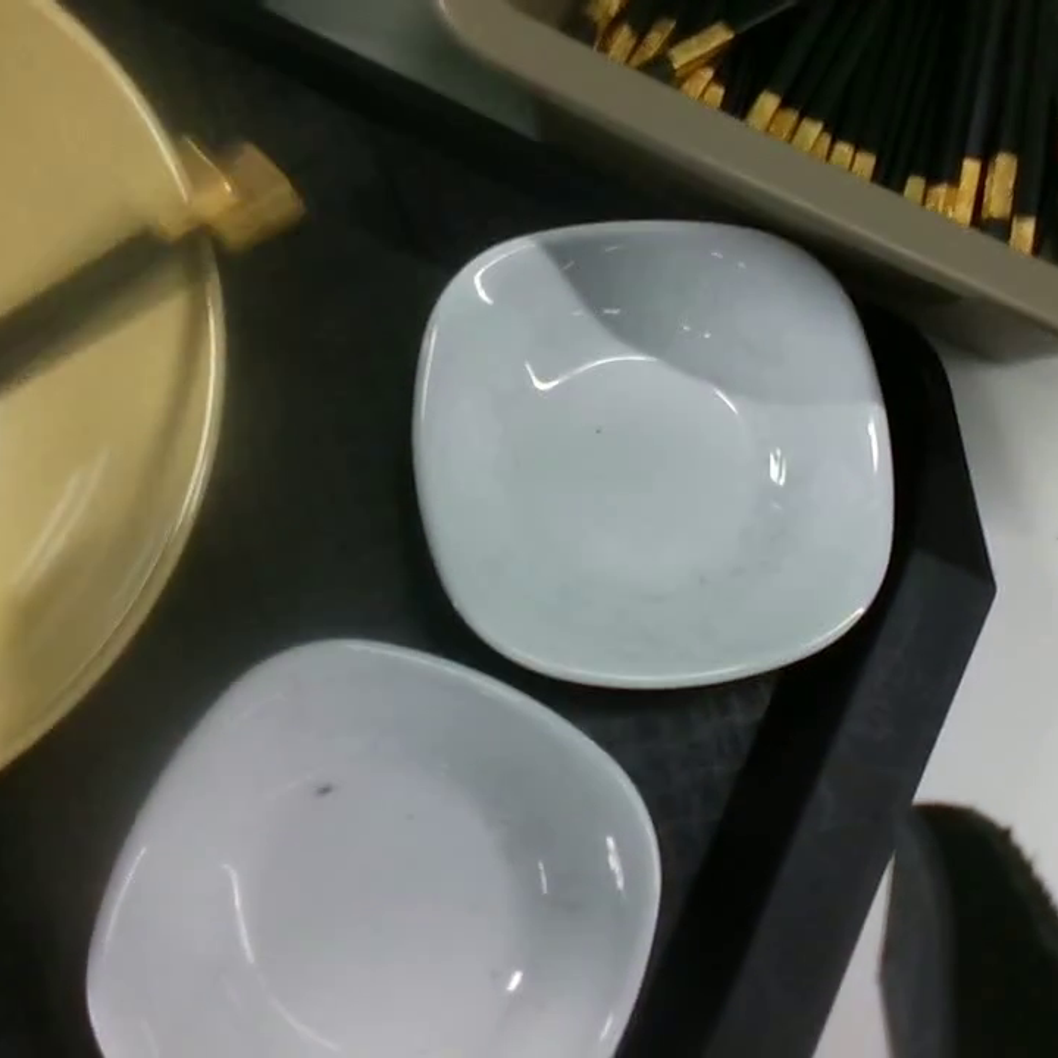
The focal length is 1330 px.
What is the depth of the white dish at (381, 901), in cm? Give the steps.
Real size: about 12.8 cm
Opposite edges: (125, 850), (657, 850)
Size in pixels = 657 - 125 = 532 px
Depth = focal length * real size / size in pixels = 1330 * 12.8 / 532 = 32.0 cm
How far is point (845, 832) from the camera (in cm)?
34.1
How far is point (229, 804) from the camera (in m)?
0.331
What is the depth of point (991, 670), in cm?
37.8
